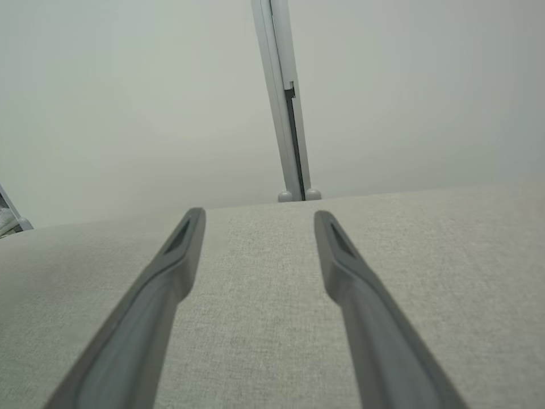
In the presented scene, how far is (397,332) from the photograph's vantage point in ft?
0.206

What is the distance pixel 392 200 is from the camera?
1.227ft

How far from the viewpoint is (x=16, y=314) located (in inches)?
11.31

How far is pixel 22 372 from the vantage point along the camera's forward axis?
0.219 meters

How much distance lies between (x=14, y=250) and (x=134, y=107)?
41.3cm

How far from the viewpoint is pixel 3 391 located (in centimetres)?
20.7

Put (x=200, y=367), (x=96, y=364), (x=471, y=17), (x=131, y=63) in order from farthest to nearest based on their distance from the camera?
1. (x=131, y=63)
2. (x=471, y=17)
3. (x=200, y=367)
4. (x=96, y=364)

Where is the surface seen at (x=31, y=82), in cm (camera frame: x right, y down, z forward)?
(-65.6, -33.2, 70.9)

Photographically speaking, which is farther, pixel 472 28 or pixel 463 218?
pixel 472 28

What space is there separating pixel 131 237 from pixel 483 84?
0.690 metres

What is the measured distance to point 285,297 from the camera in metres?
0.245

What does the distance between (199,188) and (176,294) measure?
28.24 inches

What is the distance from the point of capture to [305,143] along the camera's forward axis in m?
0.655

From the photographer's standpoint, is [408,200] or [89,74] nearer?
[408,200]

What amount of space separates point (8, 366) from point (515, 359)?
392 millimetres

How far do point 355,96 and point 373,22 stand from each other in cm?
13.5

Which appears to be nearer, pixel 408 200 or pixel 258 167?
pixel 408 200

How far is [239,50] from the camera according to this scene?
1.921ft

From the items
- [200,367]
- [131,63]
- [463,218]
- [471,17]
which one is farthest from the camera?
[131,63]

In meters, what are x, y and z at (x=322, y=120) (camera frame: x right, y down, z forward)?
(0.112, -0.187, 0.623)

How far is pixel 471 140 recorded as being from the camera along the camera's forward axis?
584mm

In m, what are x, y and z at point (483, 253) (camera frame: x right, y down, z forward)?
(0.191, 0.044, 0.254)

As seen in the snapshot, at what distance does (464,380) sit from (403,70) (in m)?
0.549
